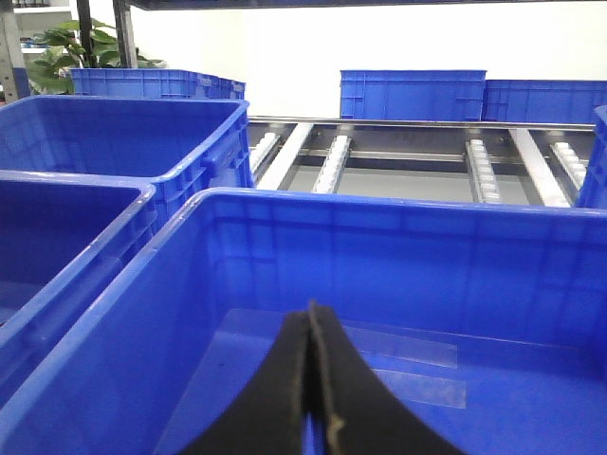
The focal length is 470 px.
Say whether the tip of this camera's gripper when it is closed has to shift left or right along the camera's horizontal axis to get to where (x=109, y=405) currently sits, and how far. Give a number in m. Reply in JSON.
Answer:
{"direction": "left", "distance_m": 0.143}

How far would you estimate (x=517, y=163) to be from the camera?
0.997 m

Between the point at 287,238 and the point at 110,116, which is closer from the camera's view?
the point at 287,238

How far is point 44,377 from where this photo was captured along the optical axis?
0.936ft

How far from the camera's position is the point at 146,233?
1.628 ft

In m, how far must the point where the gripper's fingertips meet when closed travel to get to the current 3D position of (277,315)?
0.451

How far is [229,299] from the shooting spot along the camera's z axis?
0.556 m

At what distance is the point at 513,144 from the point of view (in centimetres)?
102.3

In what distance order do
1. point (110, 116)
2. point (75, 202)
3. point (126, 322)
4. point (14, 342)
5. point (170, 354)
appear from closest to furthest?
point (14, 342), point (126, 322), point (170, 354), point (75, 202), point (110, 116)

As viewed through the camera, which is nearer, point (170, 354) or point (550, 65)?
point (170, 354)

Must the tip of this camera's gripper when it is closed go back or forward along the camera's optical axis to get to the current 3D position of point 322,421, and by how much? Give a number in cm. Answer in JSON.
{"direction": "back", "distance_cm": 3.5}

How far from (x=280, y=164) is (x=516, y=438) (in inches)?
25.92

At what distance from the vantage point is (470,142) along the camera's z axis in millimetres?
1065

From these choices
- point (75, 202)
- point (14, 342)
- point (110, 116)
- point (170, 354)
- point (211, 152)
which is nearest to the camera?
point (14, 342)

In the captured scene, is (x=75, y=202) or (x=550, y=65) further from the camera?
(x=550, y=65)

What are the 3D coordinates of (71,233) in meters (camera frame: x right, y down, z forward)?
(-0.275, 0.020, 0.565)

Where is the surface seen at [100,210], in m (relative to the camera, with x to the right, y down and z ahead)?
(-0.229, -0.007, 0.538)

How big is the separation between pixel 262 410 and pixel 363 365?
0.021 m

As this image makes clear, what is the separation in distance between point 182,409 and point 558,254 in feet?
1.267

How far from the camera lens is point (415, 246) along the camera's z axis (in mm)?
473

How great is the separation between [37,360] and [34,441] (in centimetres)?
8.4

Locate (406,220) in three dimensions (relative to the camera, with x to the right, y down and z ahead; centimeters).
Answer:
(10.4, 0.4, 46.1)

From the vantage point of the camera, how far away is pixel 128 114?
33.35 inches

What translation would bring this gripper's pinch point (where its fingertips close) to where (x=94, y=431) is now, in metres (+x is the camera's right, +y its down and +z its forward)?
(-0.147, 0.118, 0.212)

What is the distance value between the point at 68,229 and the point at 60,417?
1.040 ft

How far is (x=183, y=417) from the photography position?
0.441m

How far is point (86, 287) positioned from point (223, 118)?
475mm
